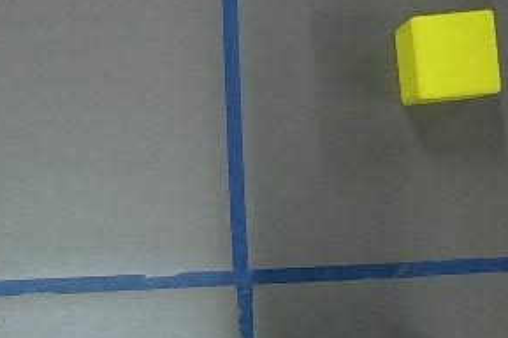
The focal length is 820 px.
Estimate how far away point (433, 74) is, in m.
0.481
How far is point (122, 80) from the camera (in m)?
0.525
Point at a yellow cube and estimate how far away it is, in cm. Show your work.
Pixel: (447, 51)
Opposite edges: (397, 62), (497, 52)
Span in the image = sqrt((497 - 397)**2 + (62 - 52)**2) = 100 px
Physical span ~ 5.9 cm
Distance from the camera = focal length * physical span / span in the image = 820 * 5.9 / 100 = 48.4 cm
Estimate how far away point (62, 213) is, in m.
0.524
